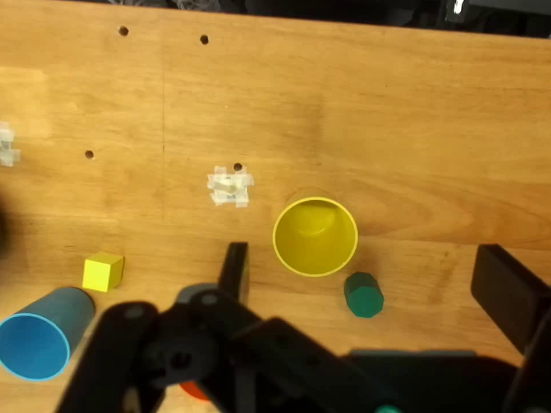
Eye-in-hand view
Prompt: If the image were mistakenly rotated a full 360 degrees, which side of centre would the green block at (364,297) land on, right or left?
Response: right

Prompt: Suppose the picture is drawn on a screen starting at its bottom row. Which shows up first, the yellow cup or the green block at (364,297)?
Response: the green block

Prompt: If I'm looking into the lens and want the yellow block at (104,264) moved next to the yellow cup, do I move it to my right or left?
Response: left

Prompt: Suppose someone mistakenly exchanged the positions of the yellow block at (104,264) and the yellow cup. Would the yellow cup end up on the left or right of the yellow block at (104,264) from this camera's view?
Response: left

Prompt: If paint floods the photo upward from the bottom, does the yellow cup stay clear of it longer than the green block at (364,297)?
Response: yes

